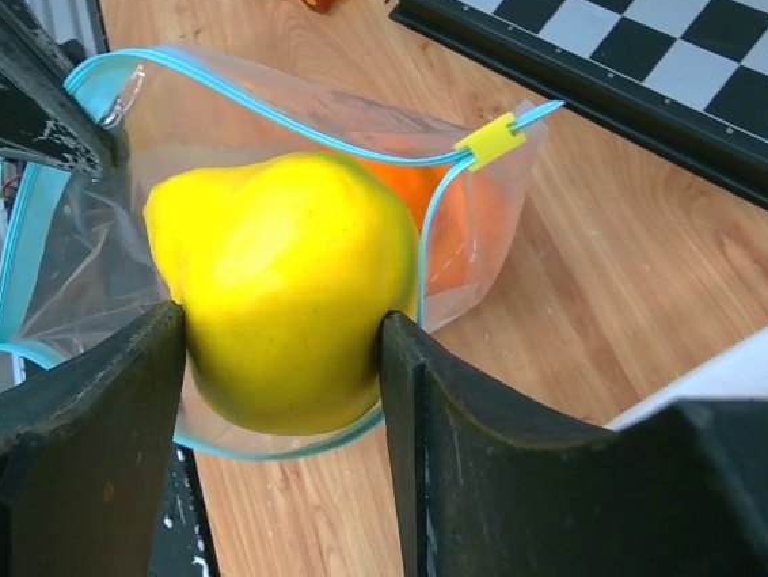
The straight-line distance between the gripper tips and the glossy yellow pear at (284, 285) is 22 mm.
